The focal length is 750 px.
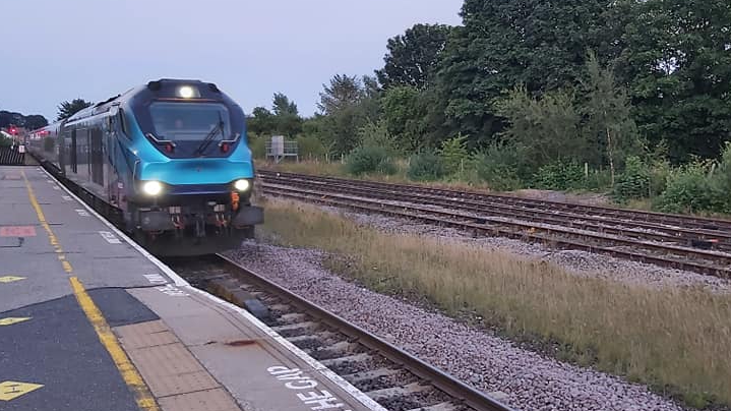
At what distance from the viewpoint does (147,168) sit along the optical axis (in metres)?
12.8

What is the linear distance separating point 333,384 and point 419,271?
5906 millimetres

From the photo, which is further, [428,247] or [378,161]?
[378,161]

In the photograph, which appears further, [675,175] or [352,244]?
[675,175]

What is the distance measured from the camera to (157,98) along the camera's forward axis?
13.5m

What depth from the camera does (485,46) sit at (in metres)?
43.0

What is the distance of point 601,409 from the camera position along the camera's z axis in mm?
6133

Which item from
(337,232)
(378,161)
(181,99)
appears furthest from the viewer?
(378,161)

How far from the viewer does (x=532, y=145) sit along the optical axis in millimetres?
32511

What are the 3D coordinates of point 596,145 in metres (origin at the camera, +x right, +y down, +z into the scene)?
(9.74, -2.51, 31.20)

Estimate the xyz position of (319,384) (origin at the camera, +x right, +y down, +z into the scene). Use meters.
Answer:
(-0.37, 1.47, 6.26)

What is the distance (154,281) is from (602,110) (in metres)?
23.8

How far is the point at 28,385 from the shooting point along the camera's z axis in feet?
20.5

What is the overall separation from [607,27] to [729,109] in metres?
8.18

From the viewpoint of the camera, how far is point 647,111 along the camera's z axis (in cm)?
3481

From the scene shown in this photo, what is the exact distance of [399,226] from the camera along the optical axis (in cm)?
1948

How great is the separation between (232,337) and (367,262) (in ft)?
18.8

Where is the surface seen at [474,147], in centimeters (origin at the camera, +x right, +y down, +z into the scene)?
(641, -344, 4389)

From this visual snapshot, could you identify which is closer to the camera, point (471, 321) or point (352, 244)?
point (471, 321)

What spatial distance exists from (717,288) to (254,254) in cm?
823

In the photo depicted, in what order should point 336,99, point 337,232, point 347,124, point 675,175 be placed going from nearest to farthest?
point 337,232, point 675,175, point 347,124, point 336,99

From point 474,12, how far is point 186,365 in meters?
41.9

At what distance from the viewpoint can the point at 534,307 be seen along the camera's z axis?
31.0 ft
